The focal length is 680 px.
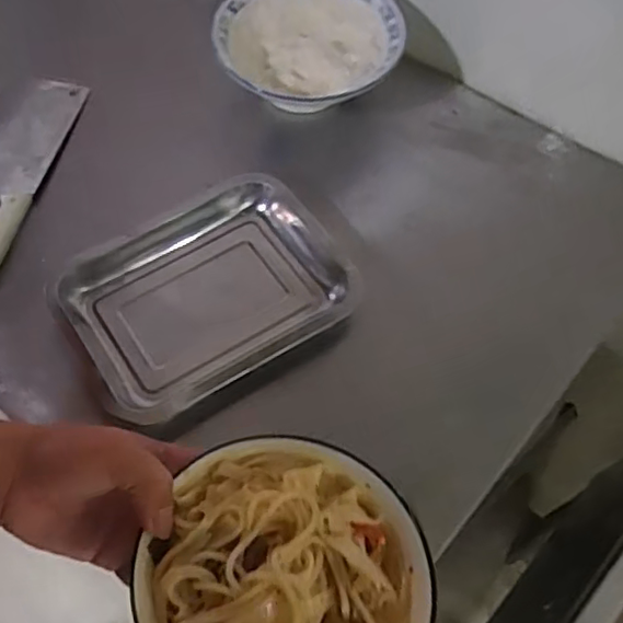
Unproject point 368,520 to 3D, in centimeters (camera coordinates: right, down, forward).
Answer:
(2.8, 11.1, 36.1)

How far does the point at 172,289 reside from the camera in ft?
2.048

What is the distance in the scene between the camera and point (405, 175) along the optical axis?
77.8 centimetres

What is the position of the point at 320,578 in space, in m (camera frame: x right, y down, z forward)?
(0.003, 0.135, 0.340)

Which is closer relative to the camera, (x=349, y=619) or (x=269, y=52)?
(x=349, y=619)

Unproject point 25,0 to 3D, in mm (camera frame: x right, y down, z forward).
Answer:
(-348, -376, 797)

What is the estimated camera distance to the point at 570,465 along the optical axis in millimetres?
1103

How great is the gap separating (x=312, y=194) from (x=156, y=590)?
1.744ft

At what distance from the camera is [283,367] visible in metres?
0.617

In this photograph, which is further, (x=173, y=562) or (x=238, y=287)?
(x=238, y=287)

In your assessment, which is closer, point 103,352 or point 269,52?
point 103,352

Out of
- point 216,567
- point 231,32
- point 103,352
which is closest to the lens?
point 216,567

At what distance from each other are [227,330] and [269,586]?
12.39 inches

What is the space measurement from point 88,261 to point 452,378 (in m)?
0.504

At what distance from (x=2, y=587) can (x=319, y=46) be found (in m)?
1.079

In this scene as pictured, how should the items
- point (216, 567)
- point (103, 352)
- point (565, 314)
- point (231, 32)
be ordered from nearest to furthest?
point (216, 567), point (103, 352), point (231, 32), point (565, 314)

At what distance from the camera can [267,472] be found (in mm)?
371

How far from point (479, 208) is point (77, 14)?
1.724 feet

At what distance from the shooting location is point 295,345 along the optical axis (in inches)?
23.63

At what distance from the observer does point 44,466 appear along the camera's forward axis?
1.124ft

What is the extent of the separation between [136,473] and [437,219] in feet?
1.758

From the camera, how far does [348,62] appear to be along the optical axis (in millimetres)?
761

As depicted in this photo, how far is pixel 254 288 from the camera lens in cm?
63.2
